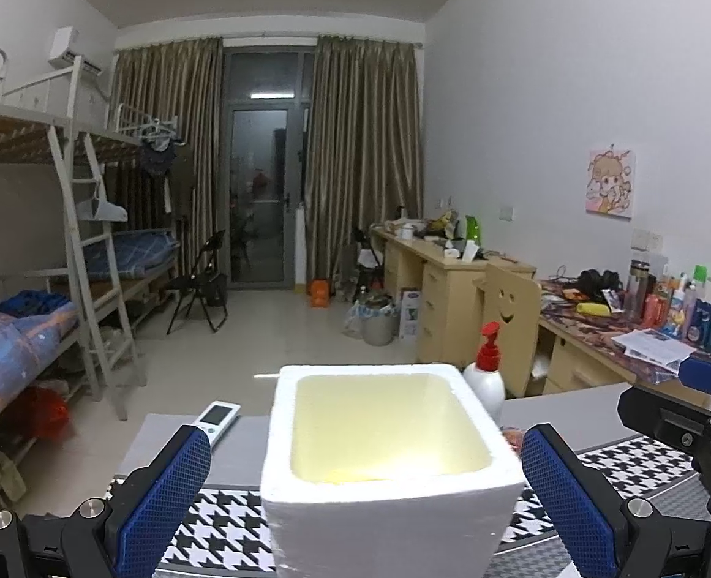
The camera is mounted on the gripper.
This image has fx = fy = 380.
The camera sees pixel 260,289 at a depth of 396.6cm.
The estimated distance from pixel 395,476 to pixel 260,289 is 375.8cm.
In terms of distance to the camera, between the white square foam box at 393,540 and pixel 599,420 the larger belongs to pixel 599,420.
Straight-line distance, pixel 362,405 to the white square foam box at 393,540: 15.7cm.
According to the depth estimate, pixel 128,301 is 275.3cm from the camera.
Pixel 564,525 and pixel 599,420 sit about 60.2cm from each other.
